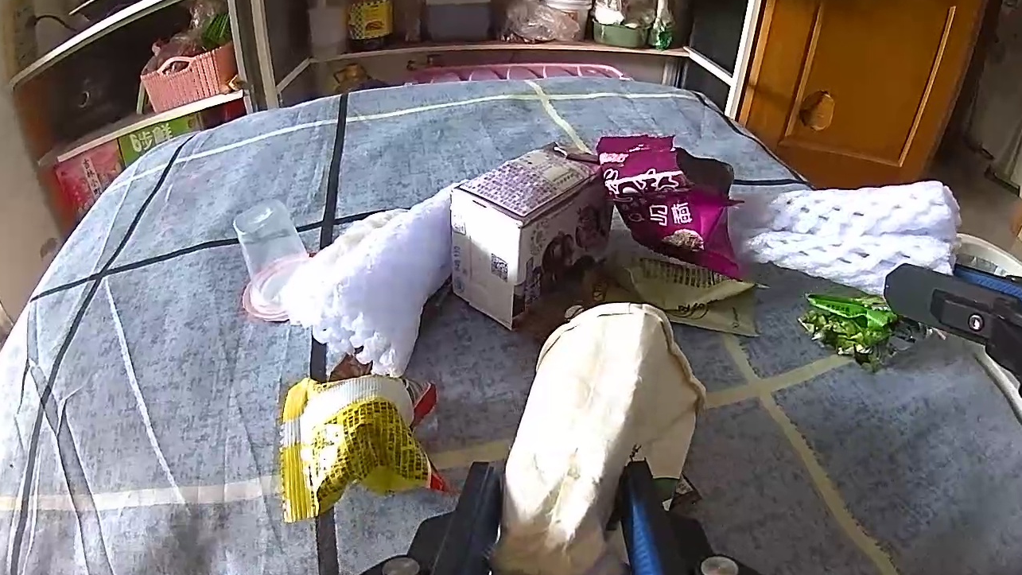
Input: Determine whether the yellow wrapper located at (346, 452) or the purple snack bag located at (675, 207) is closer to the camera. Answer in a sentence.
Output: Of the yellow wrapper located at (346, 452) and the purple snack bag located at (675, 207), the shallower in depth is the yellow wrapper.
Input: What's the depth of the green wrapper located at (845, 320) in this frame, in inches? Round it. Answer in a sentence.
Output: From the viewpoint of this photo, the green wrapper located at (845, 320) is 7 in away.
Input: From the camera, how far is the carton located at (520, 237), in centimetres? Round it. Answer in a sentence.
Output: Along the camera's viewing axis, the carton located at (520, 237) is 16 cm out.
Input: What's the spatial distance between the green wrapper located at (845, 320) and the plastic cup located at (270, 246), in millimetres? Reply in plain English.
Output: Straight-line distance, the green wrapper located at (845, 320) to the plastic cup located at (270, 246): 252 mm.
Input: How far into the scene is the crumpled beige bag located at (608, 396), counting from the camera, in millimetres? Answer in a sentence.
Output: Looking through the camera, the crumpled beige bag located at (608, 396) is about 110 mm away.
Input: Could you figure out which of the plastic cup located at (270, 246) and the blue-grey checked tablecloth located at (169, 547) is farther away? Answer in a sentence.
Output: Of the plastic cup located at (270, 246) and the blue-grey checked tablecloth located at (169, 547), the more distant from the viewpoint is the plastic cup.
